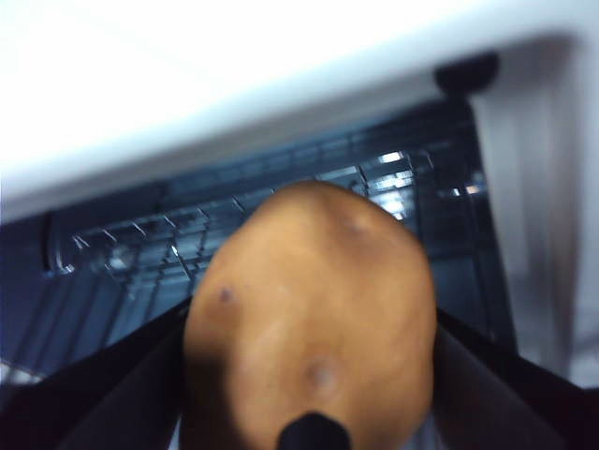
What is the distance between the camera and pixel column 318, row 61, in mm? 63 mm.
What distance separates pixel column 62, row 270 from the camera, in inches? 10.8 in.
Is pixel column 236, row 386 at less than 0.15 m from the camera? Yes.
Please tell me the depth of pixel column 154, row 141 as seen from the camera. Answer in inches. 3.2 in.
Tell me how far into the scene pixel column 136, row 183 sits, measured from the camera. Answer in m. 0.096 m.
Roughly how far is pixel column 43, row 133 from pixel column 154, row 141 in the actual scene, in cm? 2.6 cm.
